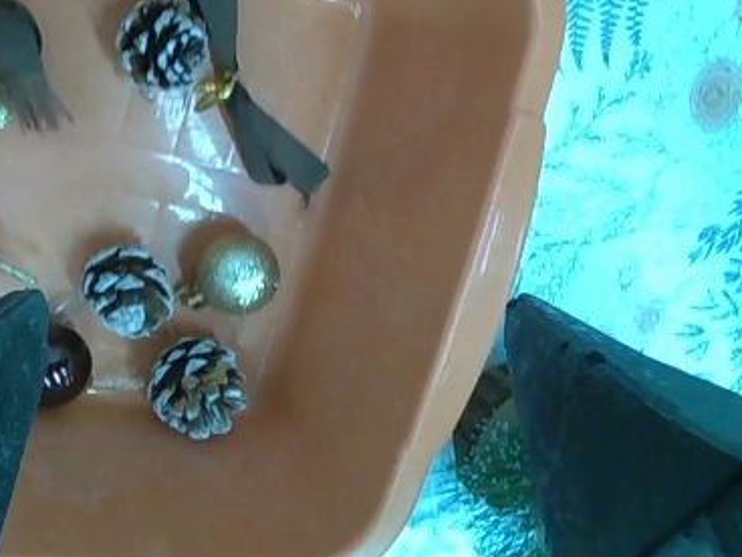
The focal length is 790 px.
Q1. Does the pine cone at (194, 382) have to shift right or left so it's in the horizontal middle of the photo? Answer in JSON.
A1. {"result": "right"}

Q2. Centring the gold glitter ball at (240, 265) horizontally in the frame: does it need to travel right or left? Answer in JSON.
A2. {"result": "right"}

Q3. In the robot's view, is the pine cone narrower than 0.8 inches? Answer in JSON.
A3. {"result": false}

